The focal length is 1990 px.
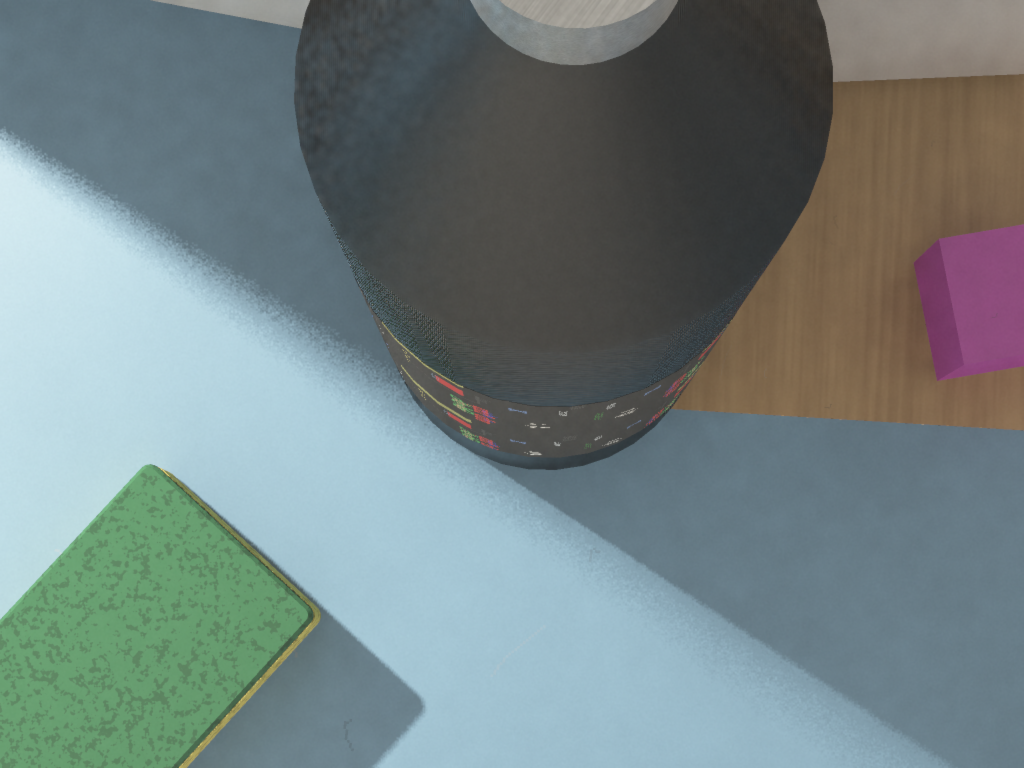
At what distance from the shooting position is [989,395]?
0.551m

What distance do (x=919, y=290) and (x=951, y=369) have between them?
0.031 meters

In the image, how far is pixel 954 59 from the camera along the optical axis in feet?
1.776

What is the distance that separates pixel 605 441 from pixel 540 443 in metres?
0.025

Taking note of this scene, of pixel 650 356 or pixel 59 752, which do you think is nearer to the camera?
pixel 650 356

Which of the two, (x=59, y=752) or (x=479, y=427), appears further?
(x=59, y=752)

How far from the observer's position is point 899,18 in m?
0.502

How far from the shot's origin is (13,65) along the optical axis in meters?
0.564

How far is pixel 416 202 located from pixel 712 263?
0.048 m

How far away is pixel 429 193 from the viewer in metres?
0.297

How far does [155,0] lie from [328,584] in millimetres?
173

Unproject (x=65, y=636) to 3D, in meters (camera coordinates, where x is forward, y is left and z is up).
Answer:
(0.518, 0.116, -0.066)

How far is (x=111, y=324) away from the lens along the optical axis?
0.555 m

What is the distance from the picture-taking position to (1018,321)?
0.519 m

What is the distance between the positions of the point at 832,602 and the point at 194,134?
0.221 metres

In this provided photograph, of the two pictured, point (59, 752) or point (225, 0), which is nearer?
point (59, 752)

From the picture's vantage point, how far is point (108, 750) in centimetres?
51.4

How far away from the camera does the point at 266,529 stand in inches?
21.55

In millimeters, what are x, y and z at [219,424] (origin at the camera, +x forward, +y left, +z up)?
(551, 81, -11)

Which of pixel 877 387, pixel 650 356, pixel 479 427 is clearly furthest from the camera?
pixel 877 387

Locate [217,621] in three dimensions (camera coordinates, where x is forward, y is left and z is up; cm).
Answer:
(51.8, 7.7, -6.2)

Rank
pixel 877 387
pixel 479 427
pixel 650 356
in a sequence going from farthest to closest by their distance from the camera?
pixel 877 387 > pixel 479 427 > pixel 650 356

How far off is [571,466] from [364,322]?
71 millimetres
